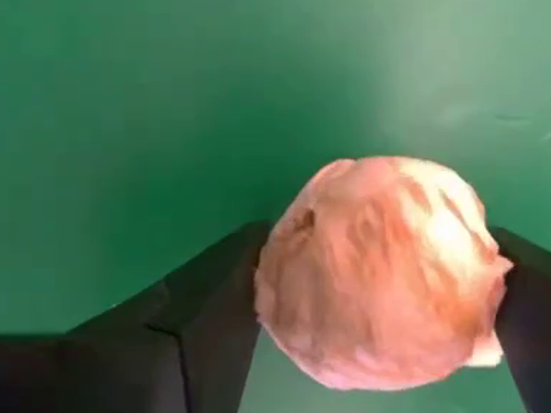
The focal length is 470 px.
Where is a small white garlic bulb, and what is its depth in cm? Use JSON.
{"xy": [383, 265], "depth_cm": 7.9}
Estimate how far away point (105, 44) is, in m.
0.10
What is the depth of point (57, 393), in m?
0.04
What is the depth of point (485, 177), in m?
0.11
